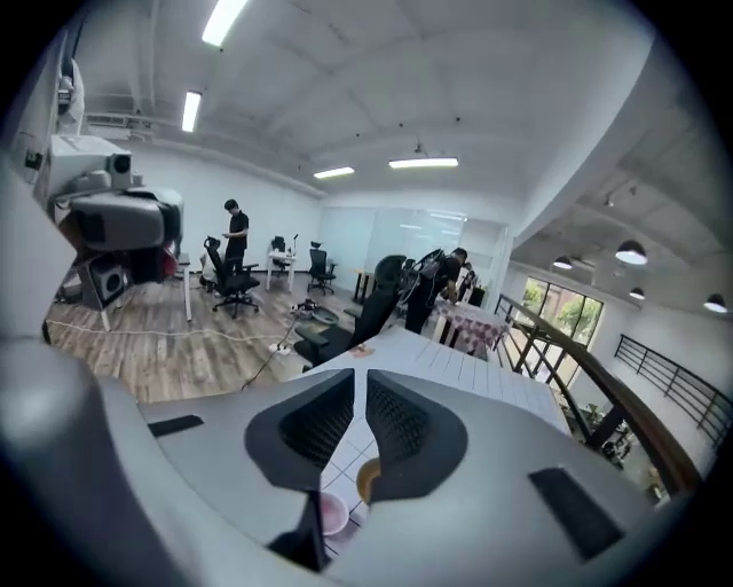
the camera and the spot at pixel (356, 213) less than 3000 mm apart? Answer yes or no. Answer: no
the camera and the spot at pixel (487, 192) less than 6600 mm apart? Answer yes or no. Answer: yes
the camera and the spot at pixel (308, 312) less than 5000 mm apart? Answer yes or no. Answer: yes
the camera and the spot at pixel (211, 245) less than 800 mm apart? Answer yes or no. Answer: no
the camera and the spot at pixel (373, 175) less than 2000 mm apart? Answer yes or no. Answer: no
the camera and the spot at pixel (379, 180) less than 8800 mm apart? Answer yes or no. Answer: yes
